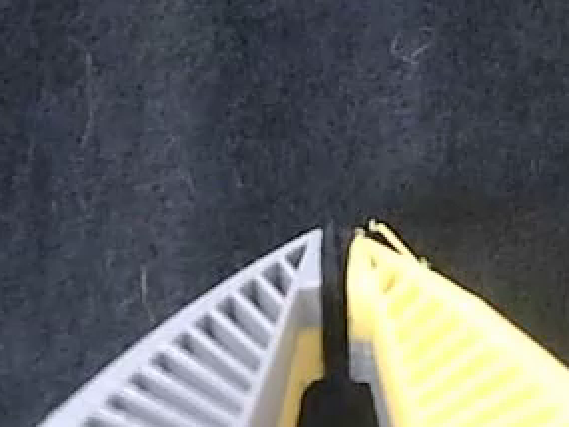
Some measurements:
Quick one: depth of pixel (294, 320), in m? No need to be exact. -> 0.11 metres or so.
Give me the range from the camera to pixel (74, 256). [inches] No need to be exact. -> Roughly 6 inches.
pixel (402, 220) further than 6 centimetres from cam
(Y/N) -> Y
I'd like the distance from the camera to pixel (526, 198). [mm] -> It's roughly 134 millimetres from the lens.
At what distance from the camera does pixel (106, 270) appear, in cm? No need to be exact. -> Depth: 14 centimetres.
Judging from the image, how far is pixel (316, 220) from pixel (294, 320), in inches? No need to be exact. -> Roughly 1 inch.
